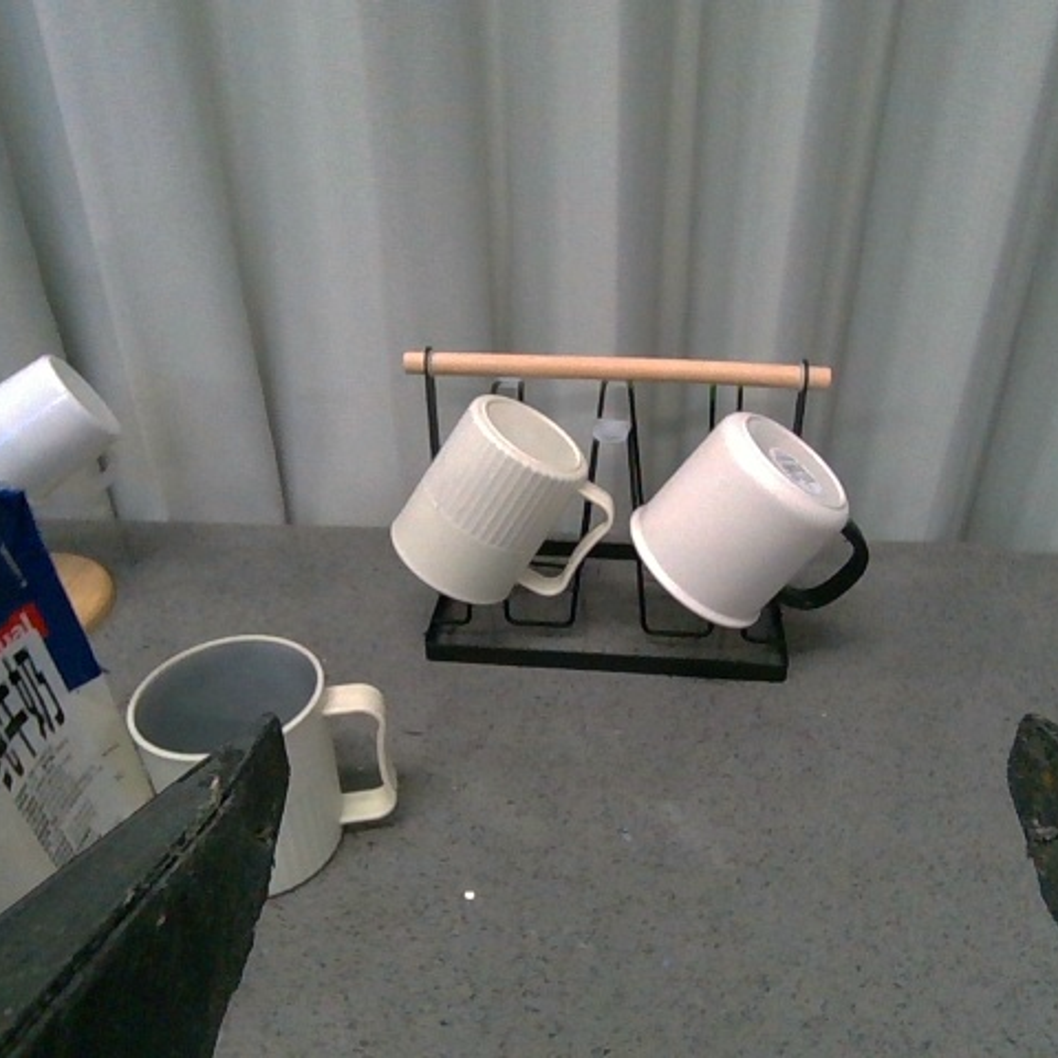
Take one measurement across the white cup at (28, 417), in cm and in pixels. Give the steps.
True span ≈ 6.7 cm
Endpoints: (6, 380), (64, 478)
Apparent span = sqrt((64 - 6)^2 + (478 - 380)^2) = 114 px
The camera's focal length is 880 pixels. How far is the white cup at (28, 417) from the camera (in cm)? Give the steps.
Distance from the camera = focal length * true span / apparent span = 880 * 6.7 / 114 = 51.7 cm
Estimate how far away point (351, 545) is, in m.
0.680
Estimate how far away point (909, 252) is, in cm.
60.3
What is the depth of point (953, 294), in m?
0.597
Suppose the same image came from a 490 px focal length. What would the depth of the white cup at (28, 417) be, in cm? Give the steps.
Distance from the camera = focal length * true span / apparent span = 490 * 6.7 / 114 = 28.8 cm
